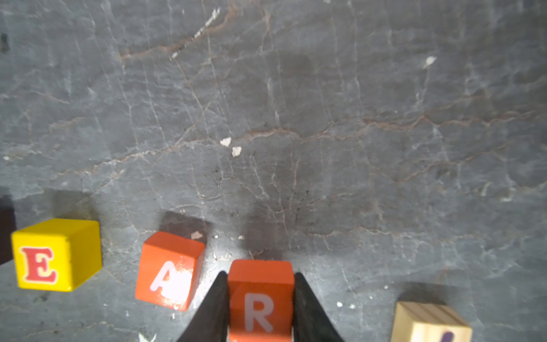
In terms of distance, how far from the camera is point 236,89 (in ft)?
0.331

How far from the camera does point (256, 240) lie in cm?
11.1

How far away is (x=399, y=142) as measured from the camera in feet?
0.333

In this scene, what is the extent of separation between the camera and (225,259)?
11.3 centimetres

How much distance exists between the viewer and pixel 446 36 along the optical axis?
94 millimetres

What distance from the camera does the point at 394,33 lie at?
9.5 centimetres

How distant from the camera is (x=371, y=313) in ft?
0.374

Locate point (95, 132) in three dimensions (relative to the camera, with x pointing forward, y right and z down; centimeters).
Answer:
(10.6, -9.3, -2.0)

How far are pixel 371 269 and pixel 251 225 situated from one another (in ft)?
0.241

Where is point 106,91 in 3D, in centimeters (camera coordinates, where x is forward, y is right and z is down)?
(10.3, -8.4, -4.0)

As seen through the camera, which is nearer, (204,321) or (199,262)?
(204,321)

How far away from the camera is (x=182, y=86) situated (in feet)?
0.333

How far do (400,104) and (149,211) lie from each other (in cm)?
14.8

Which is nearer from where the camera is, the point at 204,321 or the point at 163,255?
the point at 204,321

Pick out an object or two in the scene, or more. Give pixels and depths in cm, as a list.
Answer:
- block [168,270]: 9.9 cm

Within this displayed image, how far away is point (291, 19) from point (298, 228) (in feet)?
0.336

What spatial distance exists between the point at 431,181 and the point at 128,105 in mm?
168

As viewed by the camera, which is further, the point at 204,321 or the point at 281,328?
the point at 281,328
